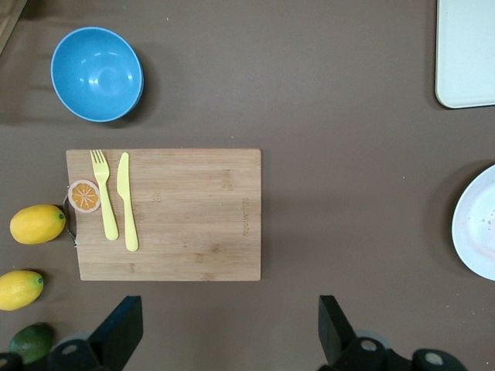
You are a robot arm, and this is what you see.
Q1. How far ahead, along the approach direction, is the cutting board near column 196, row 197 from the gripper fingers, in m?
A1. Approx. 0.358 meters.

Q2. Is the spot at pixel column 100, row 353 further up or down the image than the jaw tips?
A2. Down.

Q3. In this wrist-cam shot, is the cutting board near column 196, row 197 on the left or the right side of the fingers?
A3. Left.

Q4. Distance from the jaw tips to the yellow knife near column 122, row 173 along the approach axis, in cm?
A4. Approx. 35.1 centimeters.

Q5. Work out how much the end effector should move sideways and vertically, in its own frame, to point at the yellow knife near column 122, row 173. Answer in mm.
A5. Left: 207 millimeters; up: 58 millimeters.

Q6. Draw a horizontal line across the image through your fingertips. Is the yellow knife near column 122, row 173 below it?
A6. No.

